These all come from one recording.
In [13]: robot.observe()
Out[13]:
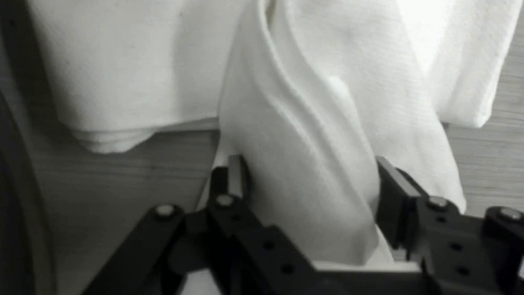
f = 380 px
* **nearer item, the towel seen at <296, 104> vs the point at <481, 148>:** The towel seen at <296, 104>.
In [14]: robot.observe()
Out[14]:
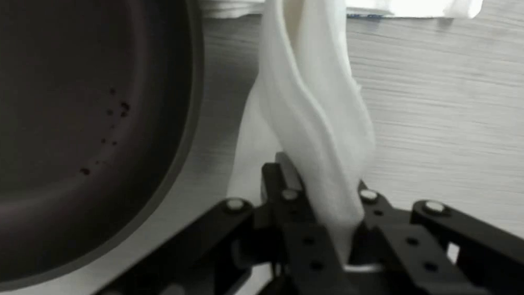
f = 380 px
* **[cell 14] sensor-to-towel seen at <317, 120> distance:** 133 millimeters.
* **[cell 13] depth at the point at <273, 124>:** 139 millimeters.
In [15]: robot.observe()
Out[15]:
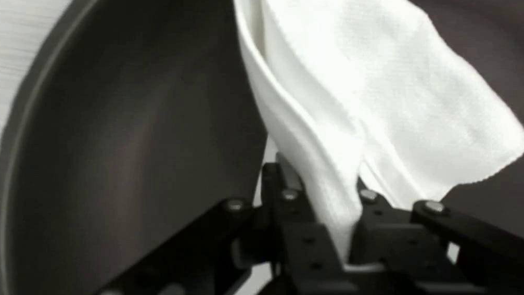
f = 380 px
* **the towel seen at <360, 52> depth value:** 165 millimeters.
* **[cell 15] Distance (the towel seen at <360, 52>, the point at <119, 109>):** 114 millimeters.
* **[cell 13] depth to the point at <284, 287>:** 83 millimeters.
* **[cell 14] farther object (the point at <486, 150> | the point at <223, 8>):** The point at <486, 150>.
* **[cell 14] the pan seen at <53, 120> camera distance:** 254 millimeters.
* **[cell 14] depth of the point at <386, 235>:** 104 millimeters.
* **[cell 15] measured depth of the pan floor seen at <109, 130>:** 183 millimeters.
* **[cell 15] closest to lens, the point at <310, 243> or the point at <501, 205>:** The point at <310, 243>.
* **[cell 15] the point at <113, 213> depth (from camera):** 195 millimeters.
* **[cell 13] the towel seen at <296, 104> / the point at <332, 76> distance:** 25 millimeters.
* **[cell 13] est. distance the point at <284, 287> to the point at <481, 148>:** 165 millimeters.
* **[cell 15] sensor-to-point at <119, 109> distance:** 182 millimeters.
